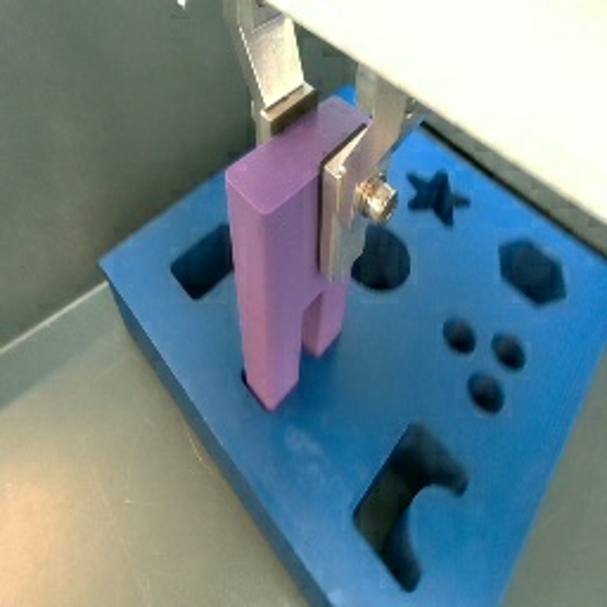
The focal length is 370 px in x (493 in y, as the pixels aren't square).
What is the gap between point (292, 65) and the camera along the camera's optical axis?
0.418ft

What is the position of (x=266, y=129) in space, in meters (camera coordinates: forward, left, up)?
(0.128, 0.010, 0.045)

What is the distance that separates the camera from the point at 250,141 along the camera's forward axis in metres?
0.314

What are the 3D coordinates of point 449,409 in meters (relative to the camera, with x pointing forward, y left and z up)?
(0.181, -0.075, -0.039)

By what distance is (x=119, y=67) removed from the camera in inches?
9.11

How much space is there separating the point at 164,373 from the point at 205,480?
50 mm

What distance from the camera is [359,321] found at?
203 mm

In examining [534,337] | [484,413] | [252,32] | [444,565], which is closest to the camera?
[252,32]

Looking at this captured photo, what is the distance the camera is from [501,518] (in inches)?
6.21

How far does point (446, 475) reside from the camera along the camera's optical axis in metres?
0.178

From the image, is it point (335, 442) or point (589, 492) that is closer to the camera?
point (335, 442)

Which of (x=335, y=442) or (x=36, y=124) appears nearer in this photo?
(x=335, y=442)

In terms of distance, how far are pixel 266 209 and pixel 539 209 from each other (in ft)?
1.023

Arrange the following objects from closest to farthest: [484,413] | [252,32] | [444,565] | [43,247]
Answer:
[252,32]
[444,565]
[484,413]
[43,247]

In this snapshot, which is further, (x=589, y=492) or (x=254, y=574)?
(x=589, y=492)

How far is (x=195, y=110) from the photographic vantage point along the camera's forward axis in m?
0.273

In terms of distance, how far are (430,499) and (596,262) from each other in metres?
0.173

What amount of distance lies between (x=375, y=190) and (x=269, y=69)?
0.047 meters

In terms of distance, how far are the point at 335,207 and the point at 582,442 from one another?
0.713 ft

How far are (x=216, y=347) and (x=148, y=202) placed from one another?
0.130 metres

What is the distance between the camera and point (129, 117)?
0.803ft

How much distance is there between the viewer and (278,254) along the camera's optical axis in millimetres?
127

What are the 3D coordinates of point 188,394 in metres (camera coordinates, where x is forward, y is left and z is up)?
(0.178, 0.052, -0.033)
